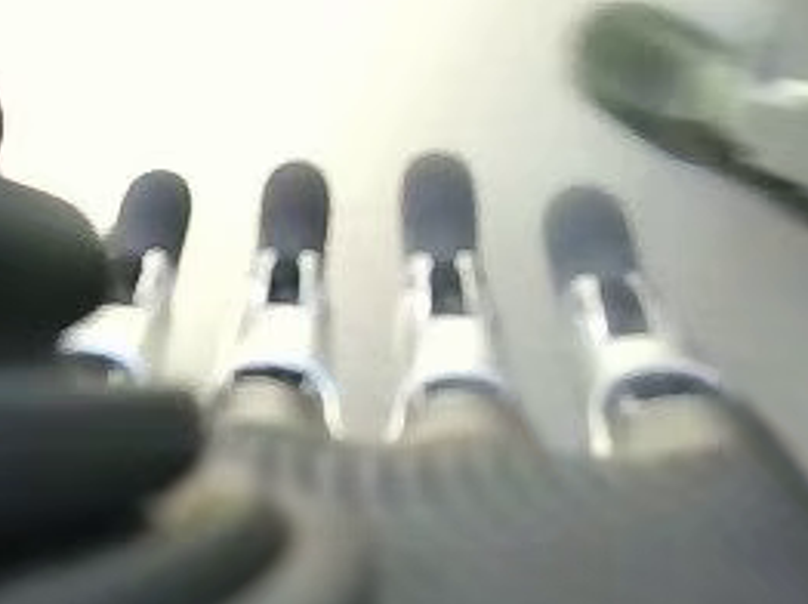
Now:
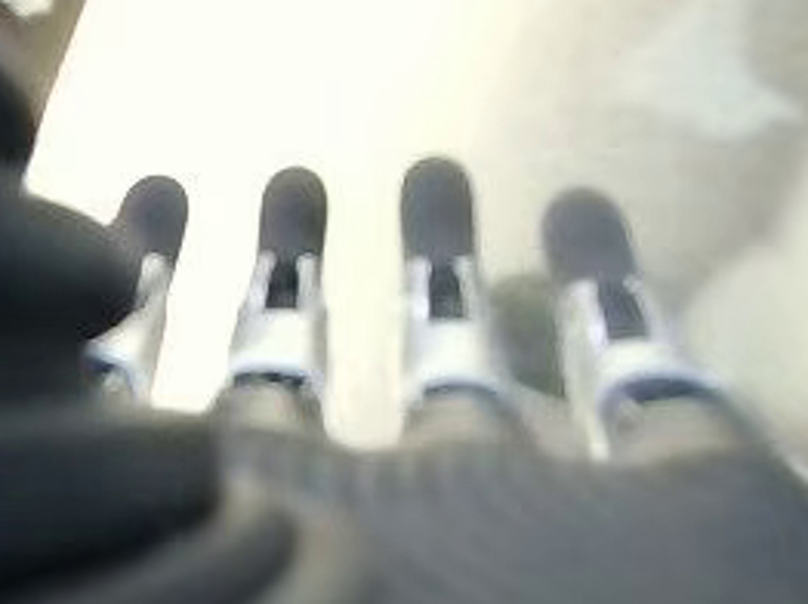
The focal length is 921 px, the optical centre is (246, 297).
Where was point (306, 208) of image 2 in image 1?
on the gripper
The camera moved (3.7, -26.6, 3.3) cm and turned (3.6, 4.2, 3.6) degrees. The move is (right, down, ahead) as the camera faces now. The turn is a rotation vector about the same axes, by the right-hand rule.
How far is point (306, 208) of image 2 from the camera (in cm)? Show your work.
Match in image 1: it moves with the camera, so can't triangulate
Depth by eye ≈ 14.6 cm
